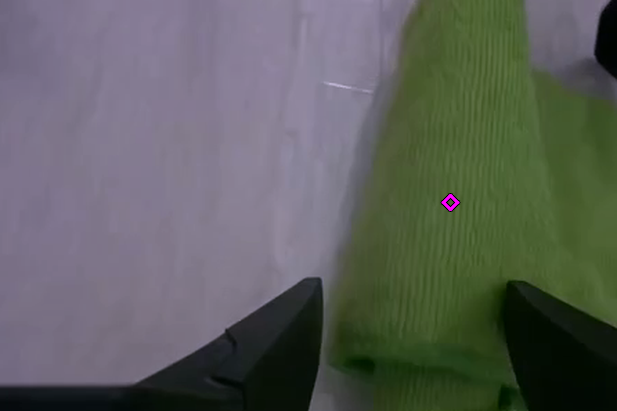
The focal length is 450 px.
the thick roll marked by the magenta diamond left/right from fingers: 10 mm to the right.
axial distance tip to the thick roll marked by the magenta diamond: 20 mm.
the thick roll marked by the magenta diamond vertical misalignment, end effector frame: 16 mm up.
